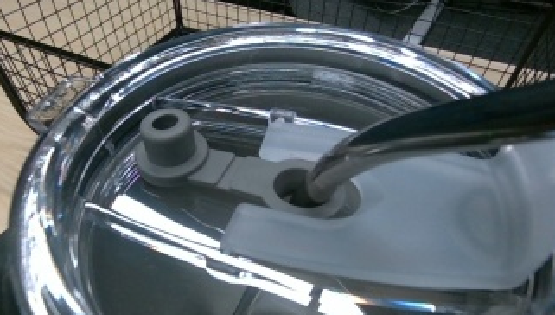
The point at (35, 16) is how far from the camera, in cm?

44.4 centimetres.

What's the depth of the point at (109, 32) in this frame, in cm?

42.1 centimetres.

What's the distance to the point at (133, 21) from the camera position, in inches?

17.1 inches.

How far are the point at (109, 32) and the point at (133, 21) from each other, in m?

0.032 metres.

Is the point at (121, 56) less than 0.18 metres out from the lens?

No.

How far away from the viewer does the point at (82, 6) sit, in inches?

18.4 inches.

